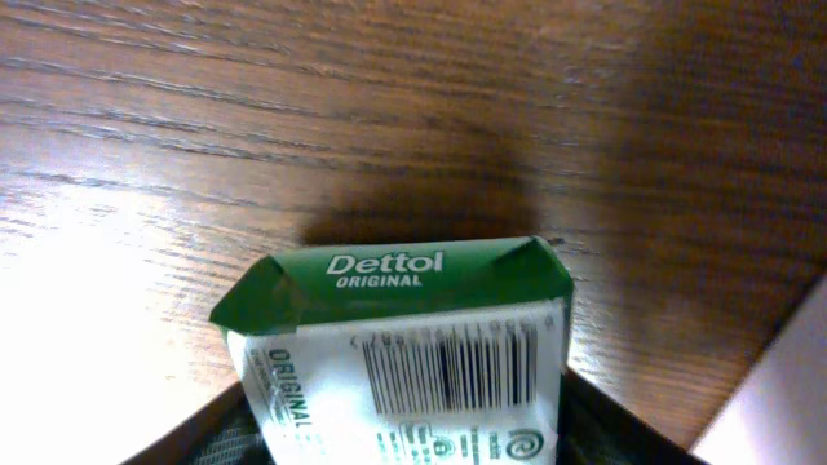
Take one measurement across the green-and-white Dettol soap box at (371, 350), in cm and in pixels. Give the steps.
Real span ≈ 5.2 cm
Edges: (229, 350), (566, 350)
Apparent span = 566 − 229 = 337 px
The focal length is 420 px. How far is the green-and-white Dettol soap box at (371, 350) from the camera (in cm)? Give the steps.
Distance from the camera = focal length × real span / apparent span = 420 × 5.2 / 337 = 6.5 cm
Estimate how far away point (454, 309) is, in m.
0.062
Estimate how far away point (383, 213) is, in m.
0.087
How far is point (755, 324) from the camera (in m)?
0.094
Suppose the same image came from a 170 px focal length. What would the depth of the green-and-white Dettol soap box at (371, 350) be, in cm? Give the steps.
Distance from the camera = focal length × real span / apparent span = 170 × 5.2 / 337 = 2.6 cm
